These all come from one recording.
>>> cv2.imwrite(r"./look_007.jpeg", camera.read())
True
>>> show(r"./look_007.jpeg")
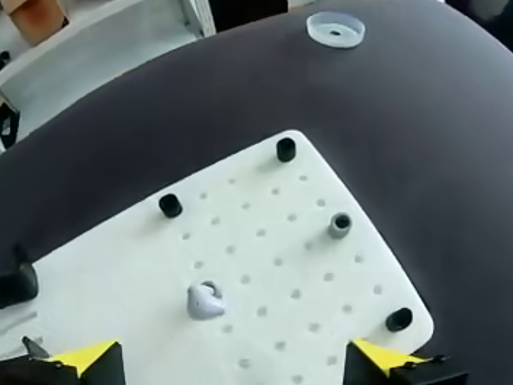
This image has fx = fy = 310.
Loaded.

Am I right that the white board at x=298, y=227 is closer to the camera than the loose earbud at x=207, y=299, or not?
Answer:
No
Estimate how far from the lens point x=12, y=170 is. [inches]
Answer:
9.9 inches
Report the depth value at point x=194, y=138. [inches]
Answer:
9.0 inches
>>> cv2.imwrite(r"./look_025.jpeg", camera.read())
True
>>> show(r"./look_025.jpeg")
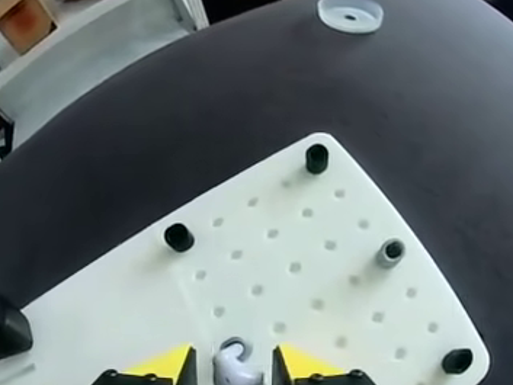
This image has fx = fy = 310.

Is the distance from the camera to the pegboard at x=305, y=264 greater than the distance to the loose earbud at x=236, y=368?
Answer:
Yes
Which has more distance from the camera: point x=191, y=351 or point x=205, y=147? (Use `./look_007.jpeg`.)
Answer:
Point x=205, y=147
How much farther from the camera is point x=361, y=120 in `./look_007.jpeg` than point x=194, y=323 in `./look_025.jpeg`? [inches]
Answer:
3.6 inches
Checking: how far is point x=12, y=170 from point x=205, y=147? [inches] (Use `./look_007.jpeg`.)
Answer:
8.7 inches
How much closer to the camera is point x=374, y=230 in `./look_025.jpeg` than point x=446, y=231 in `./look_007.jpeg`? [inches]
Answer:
1.1 inches
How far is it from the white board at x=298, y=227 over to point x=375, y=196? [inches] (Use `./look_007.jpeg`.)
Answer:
2.2 inches
